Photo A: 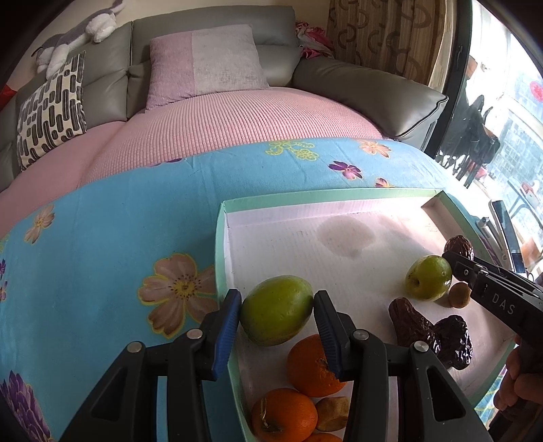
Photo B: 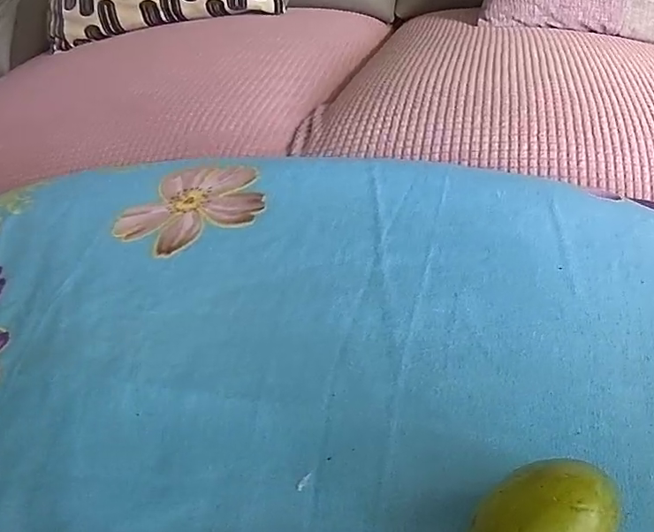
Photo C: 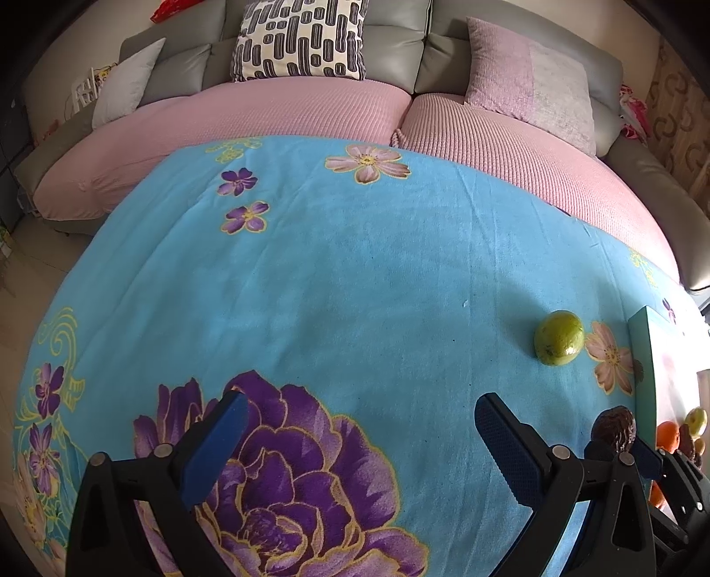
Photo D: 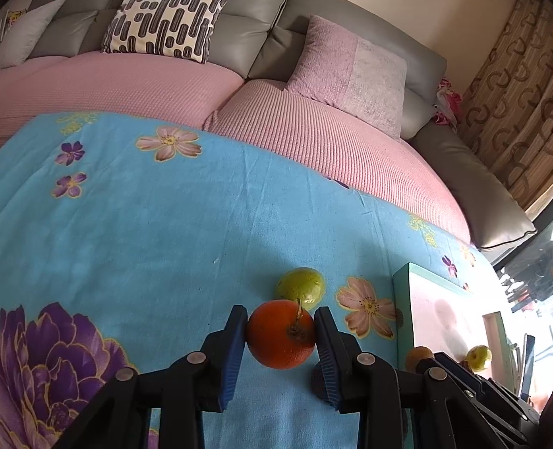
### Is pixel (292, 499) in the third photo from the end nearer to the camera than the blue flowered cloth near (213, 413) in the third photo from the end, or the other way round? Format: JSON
{"value": "pixel (292, 499) in the third photo from the end"}

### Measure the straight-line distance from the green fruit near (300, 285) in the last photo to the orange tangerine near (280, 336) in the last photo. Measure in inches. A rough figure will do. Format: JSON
{"value_in": 3}

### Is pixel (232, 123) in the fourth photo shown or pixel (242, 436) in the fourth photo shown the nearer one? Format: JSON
{"value": "pixel (242, 436) in the fourth photo shown"}

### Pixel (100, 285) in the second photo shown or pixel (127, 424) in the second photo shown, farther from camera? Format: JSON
{"value": "pixel (100, 285) in the second photo shown"}

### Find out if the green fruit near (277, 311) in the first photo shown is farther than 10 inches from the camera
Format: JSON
{"value": false}

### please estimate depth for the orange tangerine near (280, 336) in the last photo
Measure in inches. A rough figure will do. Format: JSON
{"value_in": 4}

